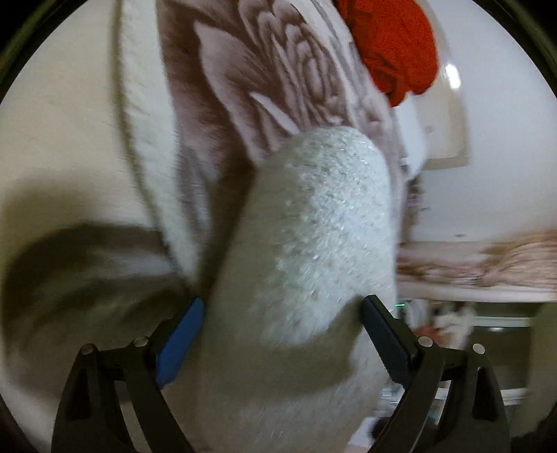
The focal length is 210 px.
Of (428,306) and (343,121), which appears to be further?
(428,306)

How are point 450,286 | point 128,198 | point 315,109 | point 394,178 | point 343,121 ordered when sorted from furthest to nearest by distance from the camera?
point 450,286 > point 394,178 > point 343,121 > point 315,109 > point 128,198

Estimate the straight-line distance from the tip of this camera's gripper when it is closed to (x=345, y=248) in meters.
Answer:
0.050

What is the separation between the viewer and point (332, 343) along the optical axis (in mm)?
93

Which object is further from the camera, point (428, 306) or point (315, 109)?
point (428, 306)

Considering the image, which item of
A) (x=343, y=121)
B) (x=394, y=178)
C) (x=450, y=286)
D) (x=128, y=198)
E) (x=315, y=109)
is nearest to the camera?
(x=128, y=198)

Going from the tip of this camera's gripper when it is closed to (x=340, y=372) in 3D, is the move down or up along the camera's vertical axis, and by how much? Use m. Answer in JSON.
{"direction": "down", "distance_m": 0.035}

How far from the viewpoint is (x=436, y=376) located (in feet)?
0.152

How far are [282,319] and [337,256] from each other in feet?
0.134

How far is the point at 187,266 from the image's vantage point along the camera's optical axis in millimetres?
120

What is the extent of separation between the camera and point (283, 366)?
0.086 metres

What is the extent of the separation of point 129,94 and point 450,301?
6.057 feet

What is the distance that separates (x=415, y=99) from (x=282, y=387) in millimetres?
1570

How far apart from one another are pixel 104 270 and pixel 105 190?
0.131 feet

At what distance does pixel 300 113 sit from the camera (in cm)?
21.4

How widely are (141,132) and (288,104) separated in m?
0.157

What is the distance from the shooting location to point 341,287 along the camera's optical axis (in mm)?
101

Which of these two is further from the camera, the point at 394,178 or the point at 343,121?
the point at 394,178

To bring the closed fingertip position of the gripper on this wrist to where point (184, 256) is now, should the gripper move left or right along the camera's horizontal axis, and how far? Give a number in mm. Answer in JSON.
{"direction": "left", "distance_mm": 58}

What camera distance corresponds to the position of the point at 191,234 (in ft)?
0.395

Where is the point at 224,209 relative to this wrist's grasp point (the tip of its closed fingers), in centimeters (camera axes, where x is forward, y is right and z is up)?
(1.1, -3.9, 5.3)

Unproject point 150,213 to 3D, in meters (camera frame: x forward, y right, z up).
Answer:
(0.099, -0.071, 0.012)

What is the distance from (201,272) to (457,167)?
71.02 inches

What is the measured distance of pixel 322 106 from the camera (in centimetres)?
26.3

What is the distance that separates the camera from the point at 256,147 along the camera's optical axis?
162mm

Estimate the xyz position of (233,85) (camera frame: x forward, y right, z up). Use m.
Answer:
(0.135, -0.038, 0.119)

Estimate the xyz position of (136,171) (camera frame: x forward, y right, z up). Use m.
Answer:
(0.090, -0.077, 0.034)
